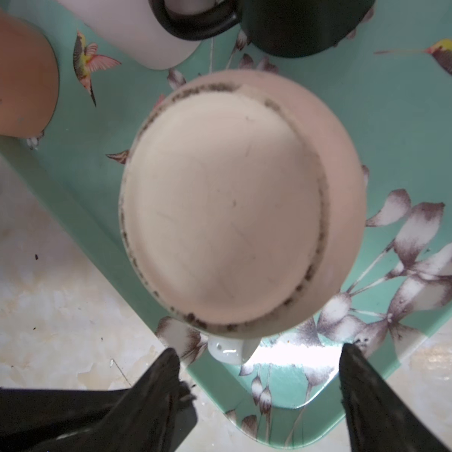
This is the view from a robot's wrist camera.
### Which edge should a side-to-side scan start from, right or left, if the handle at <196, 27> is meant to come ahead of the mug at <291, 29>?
Left.

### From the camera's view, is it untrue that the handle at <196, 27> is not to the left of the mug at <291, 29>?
Yes.

